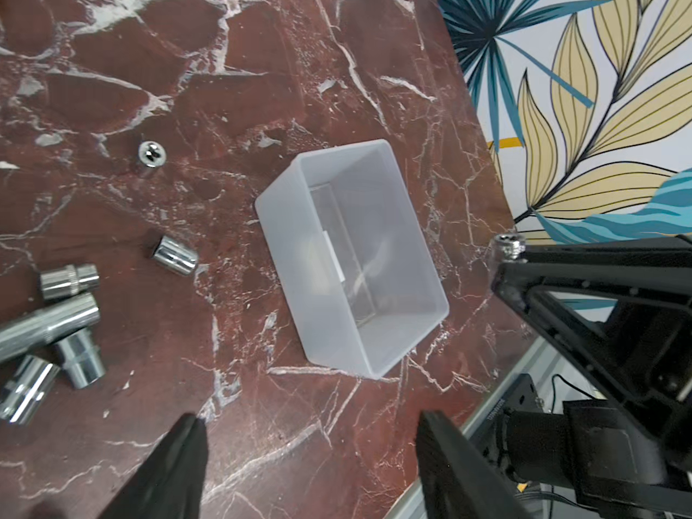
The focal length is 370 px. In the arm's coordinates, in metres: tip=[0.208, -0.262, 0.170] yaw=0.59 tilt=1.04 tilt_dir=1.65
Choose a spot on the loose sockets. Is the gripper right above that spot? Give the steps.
Loose sockets: pixel (40, 329)
Where the gripper would land: (130, 400)
Gap right in the image ≈ -0.052 m
Gap up in the image ≈ 0.031 m
Image right, in the arm's axes = (cos(yaw), sin(yaw)) = (cos(0.59), sin(0.59)) = (0.831, 0.556)
Image up, in the arm's axes = (-sin(yaw), cos(yaw)) = (-0.556, 0.831)
Move = gap right × image right + gap up × image up = -0.052 × (0.831, 0.556) + 0.031 × (-0.556, 0.831) = (-0.060, -0.003) m
New position = tip + move = (0.208, -0.262) + (-0.060, -0.003) = (0.148, -0.265) m
Length of the move = √((-0.060)² + (-0.003)²) = 0.060 m
Lined up (within 0.02 m)? 0.060 ≥ 0.02, so no
